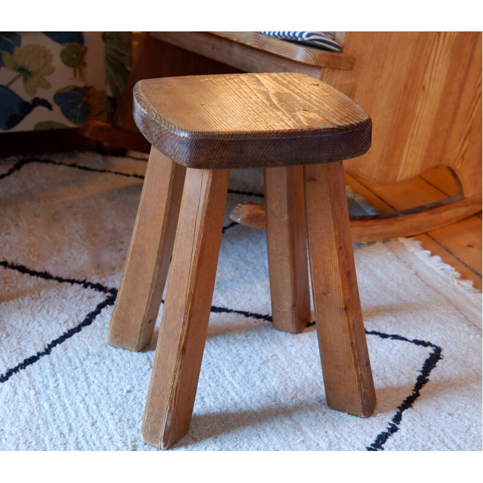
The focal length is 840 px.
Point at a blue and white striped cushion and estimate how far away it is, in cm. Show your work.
Location: (310, 38)
Edges: (258, 32), (341, 46)
Apparent size = √((341 − 258)² + (46 − 32)²) = 84 px
Actual size ≈ 14.5 cm
Distance from the camera = focal length × actual size ÷ apparent size = 840 × 14.5 ÷ 84 = 145.0 cm
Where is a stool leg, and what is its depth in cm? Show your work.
Location: (185, 308)
Edges: (163, 448), (211, 171)
Apparent size = √((211 − 163)² + (448 − 171)²) = 281 px
Actual size ≈ 36.2 cm
Distance from the camera = focal length × actual size ÷ apparent size = 840 × 36.2 ÷ 281 = 108.2 cm
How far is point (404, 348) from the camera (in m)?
1.347
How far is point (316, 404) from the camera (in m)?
1.211
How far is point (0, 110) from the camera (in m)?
1.823
